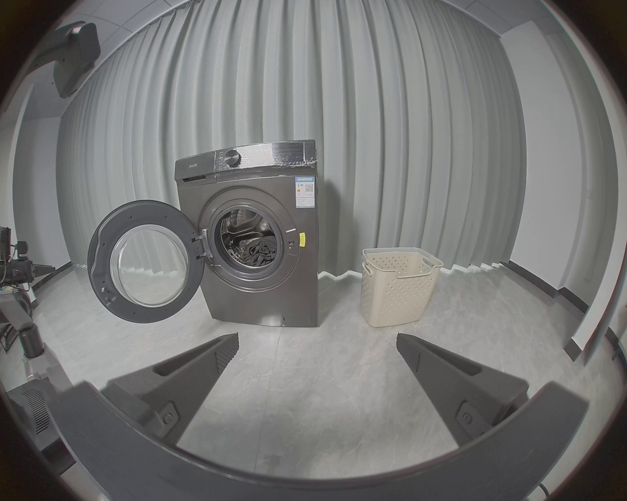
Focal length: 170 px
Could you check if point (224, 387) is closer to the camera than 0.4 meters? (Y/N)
N

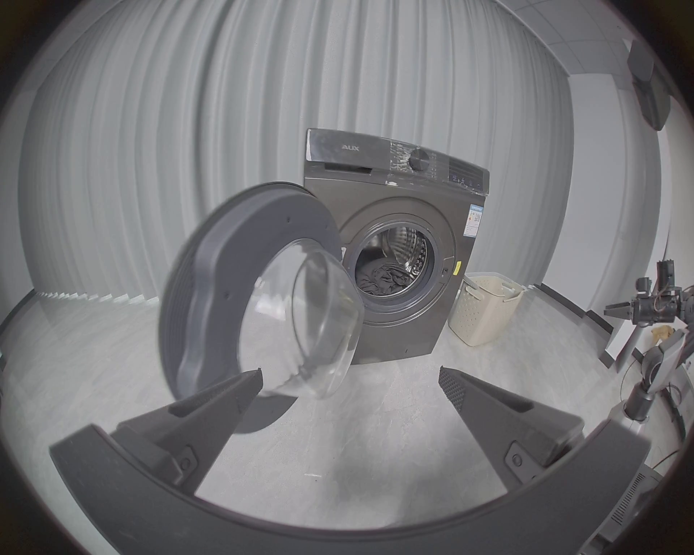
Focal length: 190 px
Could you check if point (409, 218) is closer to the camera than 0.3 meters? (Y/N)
N

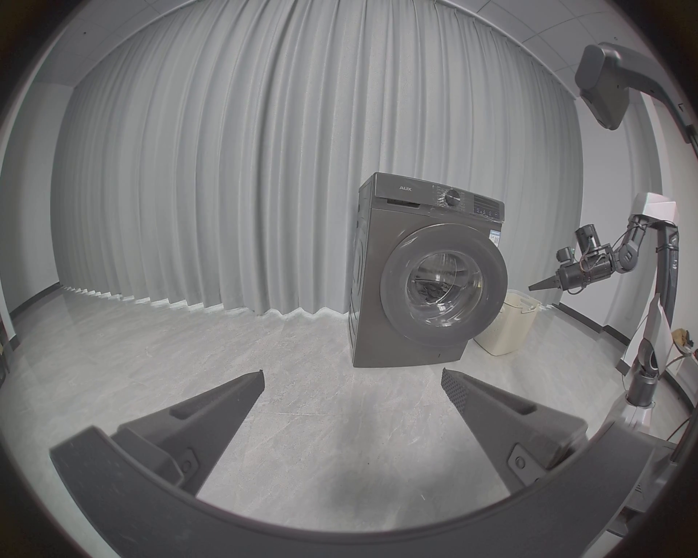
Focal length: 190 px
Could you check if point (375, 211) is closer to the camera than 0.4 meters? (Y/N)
N

